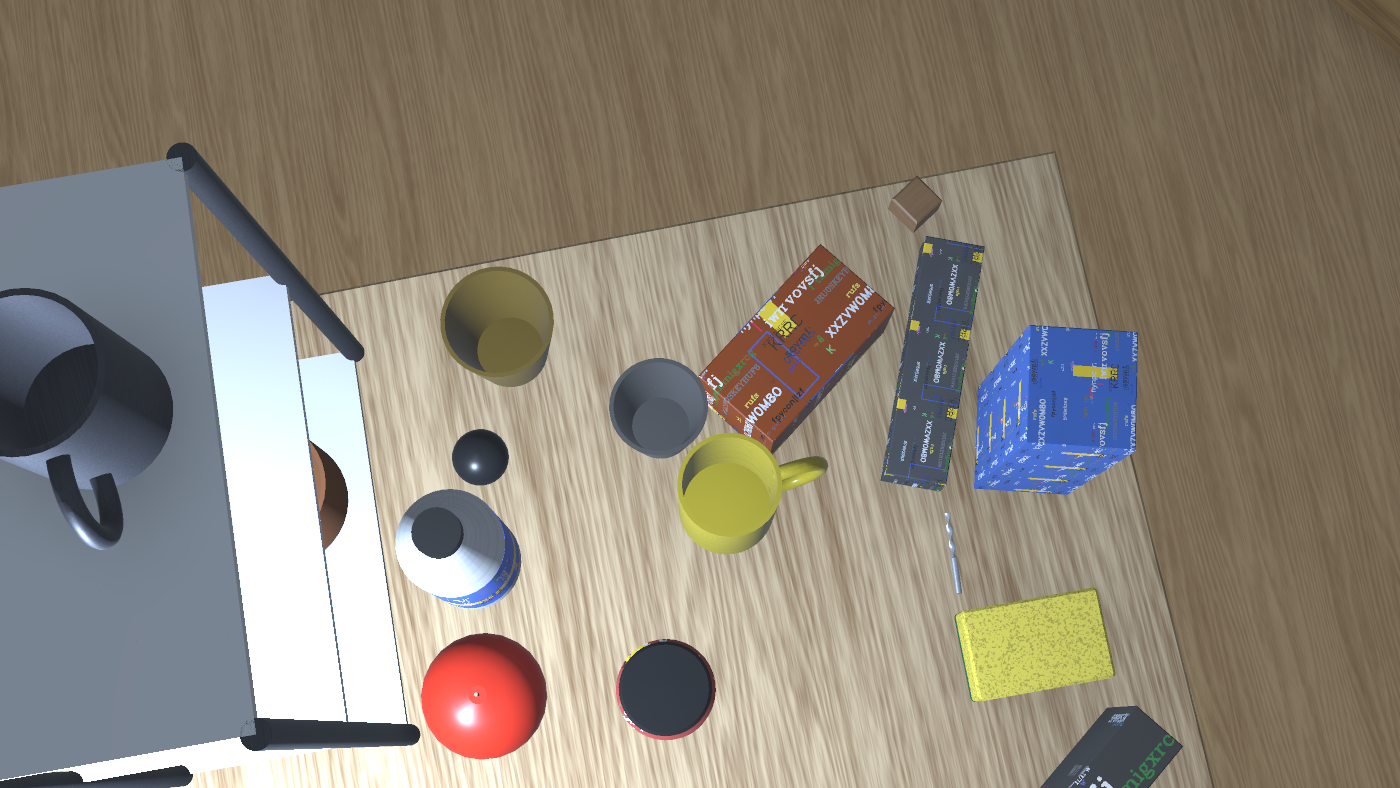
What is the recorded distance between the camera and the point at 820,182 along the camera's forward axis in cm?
206.4

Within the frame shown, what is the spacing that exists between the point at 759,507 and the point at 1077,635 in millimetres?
235

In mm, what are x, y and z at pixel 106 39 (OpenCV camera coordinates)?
(-694, -414, 2093)

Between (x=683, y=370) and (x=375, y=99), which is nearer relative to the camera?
(x=683, y=370)

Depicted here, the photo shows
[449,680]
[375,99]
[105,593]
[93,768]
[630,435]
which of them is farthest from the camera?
[375,99]

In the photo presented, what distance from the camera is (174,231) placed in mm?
845

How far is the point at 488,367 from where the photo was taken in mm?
1281

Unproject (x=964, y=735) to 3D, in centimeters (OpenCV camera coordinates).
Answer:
(18.3, 23.6, 123.7)

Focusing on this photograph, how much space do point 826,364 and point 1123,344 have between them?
0.212 metres

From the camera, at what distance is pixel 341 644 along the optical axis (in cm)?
124.1

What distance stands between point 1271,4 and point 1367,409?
0.491 metres

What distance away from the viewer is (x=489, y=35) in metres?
2.096

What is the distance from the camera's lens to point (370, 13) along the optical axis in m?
2.101

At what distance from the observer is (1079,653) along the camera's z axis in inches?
47.75

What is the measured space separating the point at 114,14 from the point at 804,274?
121.6cm

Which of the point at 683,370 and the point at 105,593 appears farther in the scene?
the point at 683,370

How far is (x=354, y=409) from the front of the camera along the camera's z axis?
50.07 inches
